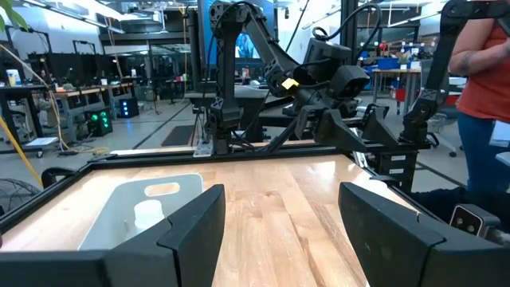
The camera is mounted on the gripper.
the basket at pixel [111, 215] left/right from fingers - left 21.5 cm
gripper advance to level with the basket at pixel [111, 215] - 20.8 cm
EE-frame vertical error the basket at pixel [111, 215] - down 15.9 cm
